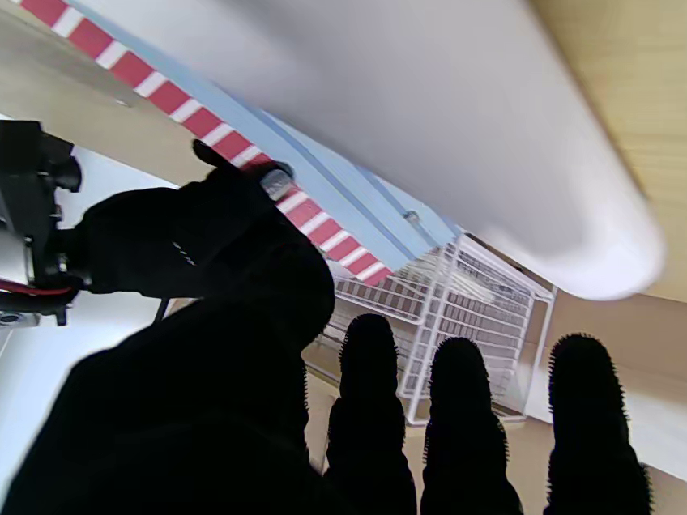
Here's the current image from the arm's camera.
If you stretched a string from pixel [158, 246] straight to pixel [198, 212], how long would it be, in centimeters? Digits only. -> 2.9
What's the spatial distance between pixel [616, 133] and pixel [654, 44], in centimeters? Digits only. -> 5.2
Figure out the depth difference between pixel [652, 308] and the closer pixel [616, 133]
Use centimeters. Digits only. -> 31.5
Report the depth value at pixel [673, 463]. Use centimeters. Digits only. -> 43.0
